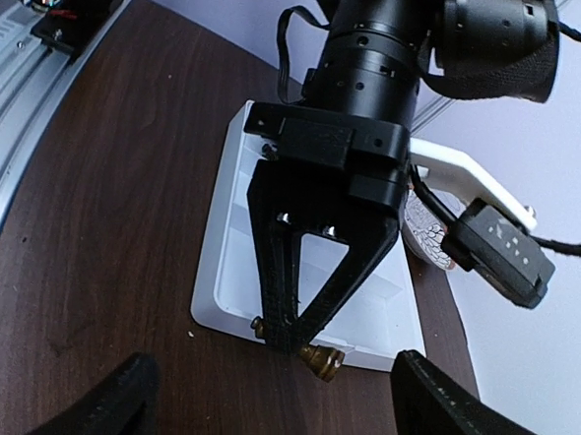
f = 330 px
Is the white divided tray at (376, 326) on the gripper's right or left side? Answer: Right
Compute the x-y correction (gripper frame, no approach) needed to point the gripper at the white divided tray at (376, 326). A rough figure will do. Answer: Right: 5 in; down: 8 in
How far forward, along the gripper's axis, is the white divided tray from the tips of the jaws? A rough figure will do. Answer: 8 in
